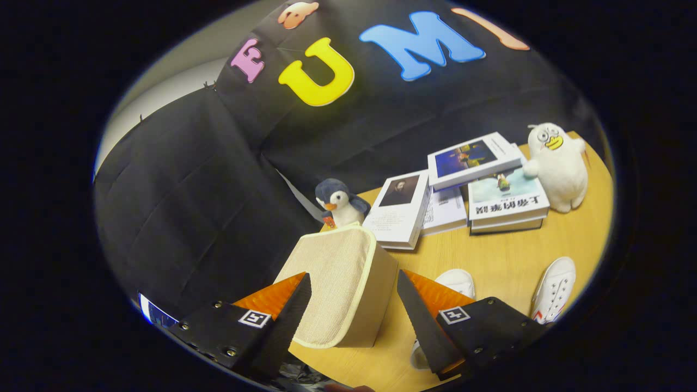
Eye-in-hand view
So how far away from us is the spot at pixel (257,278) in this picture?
About 80.8 cm from the camera.
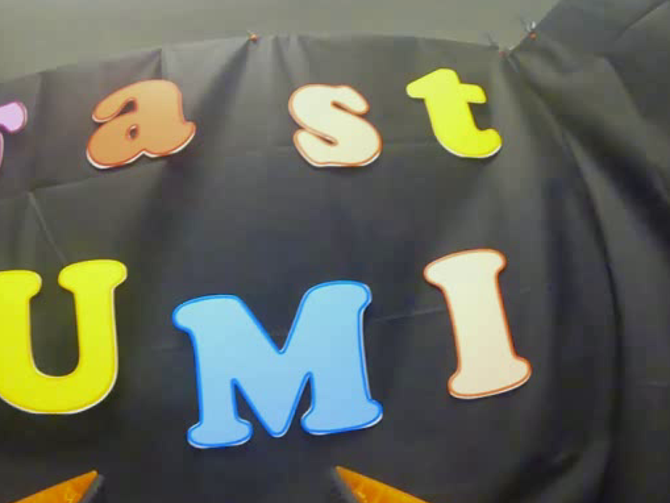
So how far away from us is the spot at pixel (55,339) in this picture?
About 67.4 cm from the camera.
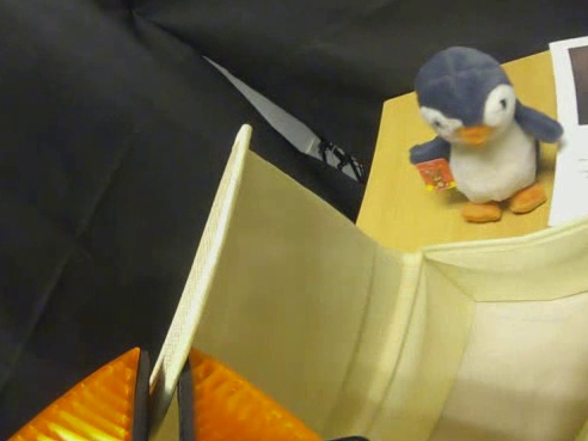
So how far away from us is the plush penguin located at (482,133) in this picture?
About 33.9 cm from the camera.
